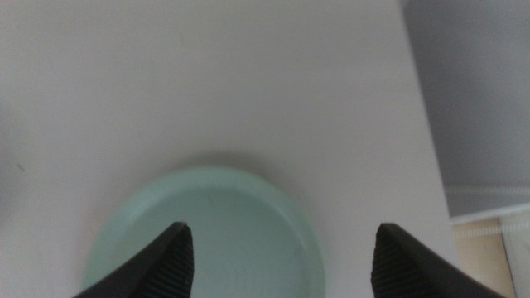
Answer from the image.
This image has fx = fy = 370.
- fingers to the mint bowl near 214,240 forward along the approach axis: 0.161 m
- L/R of the mint bowl near 214,240 w.r.t. gripper: Left
